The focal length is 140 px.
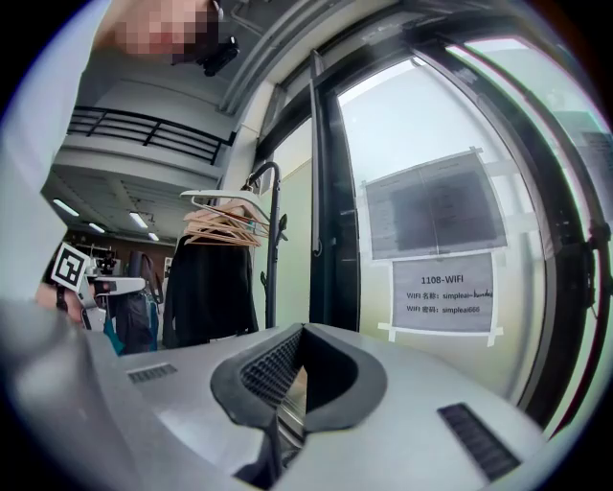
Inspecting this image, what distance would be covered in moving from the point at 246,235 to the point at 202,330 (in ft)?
2.036

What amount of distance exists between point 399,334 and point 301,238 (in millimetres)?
629

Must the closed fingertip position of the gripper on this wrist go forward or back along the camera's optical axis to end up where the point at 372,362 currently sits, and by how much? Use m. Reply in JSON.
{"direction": "back", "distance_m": 0.049}

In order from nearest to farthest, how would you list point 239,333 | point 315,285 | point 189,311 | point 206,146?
point 315,285
point 189,311
point 239,333
point 206,146

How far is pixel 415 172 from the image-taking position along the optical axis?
0.390 m

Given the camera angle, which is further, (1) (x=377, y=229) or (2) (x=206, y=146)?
(2) (x=206, y=146)

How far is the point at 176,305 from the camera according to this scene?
602 millimetres

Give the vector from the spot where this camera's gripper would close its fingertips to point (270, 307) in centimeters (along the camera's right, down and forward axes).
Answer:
(-8.0, 8.8, 21.9)

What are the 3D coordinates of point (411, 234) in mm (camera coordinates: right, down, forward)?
(323, -42, 390)

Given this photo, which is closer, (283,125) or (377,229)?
(377,229)

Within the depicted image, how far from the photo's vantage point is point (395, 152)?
44.6cm

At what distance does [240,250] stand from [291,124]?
119.7 cm

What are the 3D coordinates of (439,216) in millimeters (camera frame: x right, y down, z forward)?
(387, -94, 332)

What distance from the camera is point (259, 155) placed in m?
1.401

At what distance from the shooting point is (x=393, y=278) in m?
0.415

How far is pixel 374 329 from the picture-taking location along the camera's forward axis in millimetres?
430

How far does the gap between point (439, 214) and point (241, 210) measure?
0.707 metres

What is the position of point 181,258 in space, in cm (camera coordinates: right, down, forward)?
(-70.3, 5.8, 66.0)

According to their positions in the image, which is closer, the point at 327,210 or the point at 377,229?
the point at 377,229

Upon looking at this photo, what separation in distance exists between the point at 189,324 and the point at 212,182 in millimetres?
1911

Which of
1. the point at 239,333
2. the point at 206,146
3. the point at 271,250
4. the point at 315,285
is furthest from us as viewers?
the point at 206,146

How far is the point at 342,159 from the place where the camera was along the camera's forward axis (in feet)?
2.009

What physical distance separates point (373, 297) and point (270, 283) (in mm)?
344

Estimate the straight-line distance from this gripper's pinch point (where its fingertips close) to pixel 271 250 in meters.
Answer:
0.260

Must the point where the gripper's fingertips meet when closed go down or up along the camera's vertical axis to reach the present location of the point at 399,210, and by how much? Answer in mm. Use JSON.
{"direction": "up", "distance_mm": 178}

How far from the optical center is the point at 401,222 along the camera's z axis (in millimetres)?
415

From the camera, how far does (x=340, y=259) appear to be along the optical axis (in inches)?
22.02
